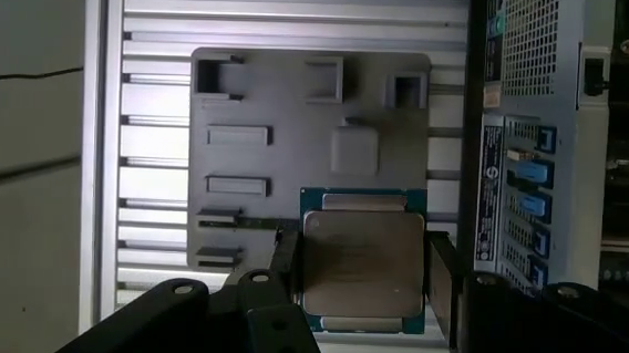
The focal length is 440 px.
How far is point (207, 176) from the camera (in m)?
0.397
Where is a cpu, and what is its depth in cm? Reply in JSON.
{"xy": [363, 261], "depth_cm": 15.5}
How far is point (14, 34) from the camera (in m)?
1.271
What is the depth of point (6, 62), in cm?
127.4
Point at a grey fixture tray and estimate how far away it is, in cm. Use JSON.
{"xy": [307, 97], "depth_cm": 39.6}
